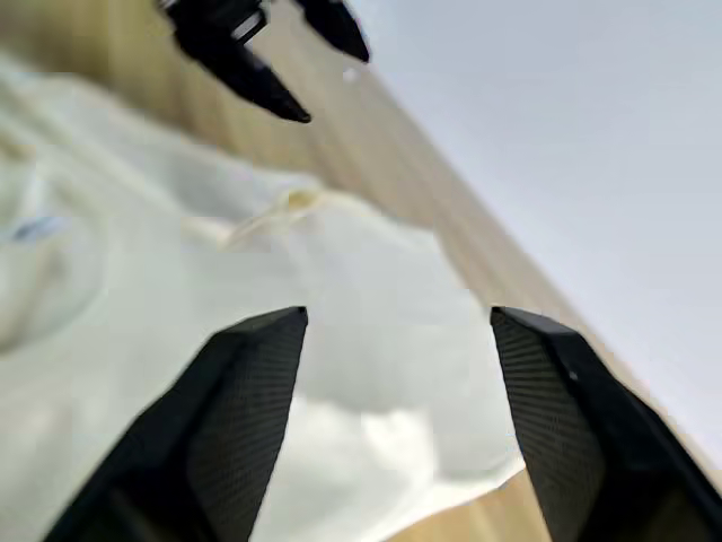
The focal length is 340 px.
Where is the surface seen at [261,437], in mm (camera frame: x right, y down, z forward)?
(-23, 32, 75)

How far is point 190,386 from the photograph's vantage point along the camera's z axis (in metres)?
0.060

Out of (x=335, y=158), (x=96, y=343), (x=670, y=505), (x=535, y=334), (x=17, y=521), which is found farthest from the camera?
(x=335, y=158)

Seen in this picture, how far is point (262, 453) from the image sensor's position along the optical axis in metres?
0.075

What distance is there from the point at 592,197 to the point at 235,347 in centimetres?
62.8

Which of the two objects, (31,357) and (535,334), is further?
(31,357)

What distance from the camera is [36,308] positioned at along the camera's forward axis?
0.159 m

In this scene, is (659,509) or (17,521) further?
(17,521)

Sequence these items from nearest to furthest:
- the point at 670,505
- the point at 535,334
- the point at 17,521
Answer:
the point at 670,505 < the point at 535,334 < the point at 17,521

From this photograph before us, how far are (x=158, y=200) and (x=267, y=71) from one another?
116mm

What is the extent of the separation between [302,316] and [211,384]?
1.75 inches

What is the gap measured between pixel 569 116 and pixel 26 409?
68.9 cm

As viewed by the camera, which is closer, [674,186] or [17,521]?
[17,521]

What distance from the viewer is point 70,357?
0.515 feet

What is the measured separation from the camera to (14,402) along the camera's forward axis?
0.441ft

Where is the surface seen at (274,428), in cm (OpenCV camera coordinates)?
(-2.2, 3.3, 8.3)

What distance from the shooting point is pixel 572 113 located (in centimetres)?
53.5

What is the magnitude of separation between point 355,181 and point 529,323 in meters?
0.407

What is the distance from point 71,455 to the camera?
137 mm

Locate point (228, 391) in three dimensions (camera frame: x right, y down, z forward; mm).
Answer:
(-25, 18, 61)

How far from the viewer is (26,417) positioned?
0.442ft

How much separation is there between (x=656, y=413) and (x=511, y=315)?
0.117 ft

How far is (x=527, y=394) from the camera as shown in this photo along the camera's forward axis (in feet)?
0.257
